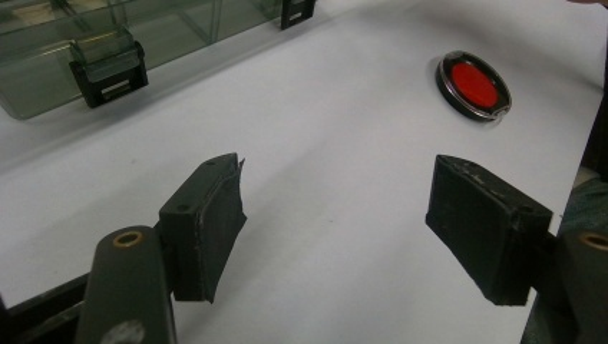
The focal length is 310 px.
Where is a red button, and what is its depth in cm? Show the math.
Position in the image: (473, 83)
Edge pixels: (454, 65), (494, 105)
Size in pixels = sqrt((494 - 454)^2 + (105 - 65)^2) = 57 px
Actual size ≈ 4.1 cm
Depth = focal length * actual size / size in pixels = 310 * 4.1 / 57 = 22.3 cm
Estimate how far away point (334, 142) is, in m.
0.174
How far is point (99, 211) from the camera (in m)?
0.121
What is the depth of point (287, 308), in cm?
12.7
